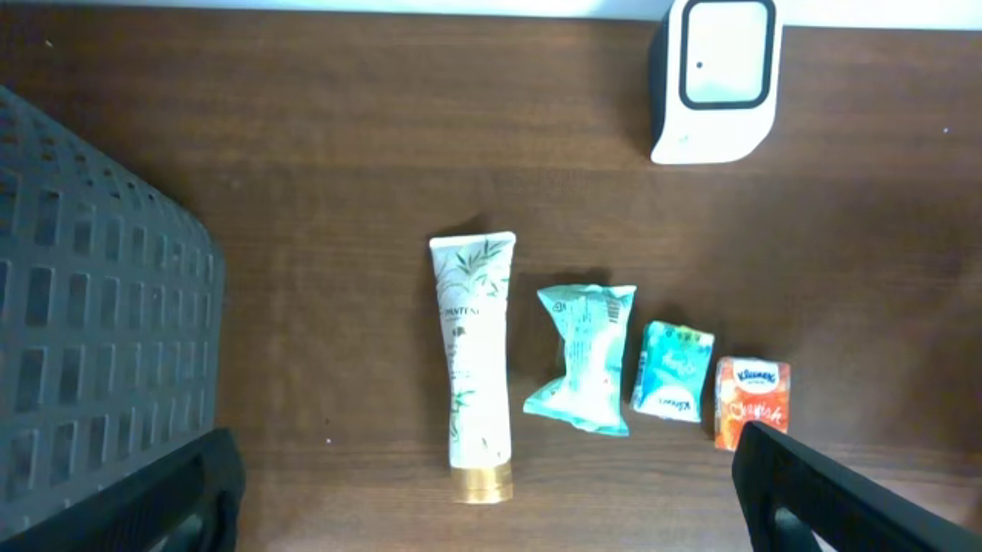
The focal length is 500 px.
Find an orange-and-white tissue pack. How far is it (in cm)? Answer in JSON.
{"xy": [752, 402], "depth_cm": 40.7}
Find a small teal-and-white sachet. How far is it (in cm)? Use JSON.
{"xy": [674, 373], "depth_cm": 40.0}
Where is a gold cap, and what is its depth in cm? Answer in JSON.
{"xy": [482, 485], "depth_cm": 37.8}
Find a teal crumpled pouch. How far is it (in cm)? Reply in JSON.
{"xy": [583, 376], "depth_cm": 38.4}
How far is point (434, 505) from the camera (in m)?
0.42
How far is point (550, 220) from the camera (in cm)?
44.9
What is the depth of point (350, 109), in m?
0.46
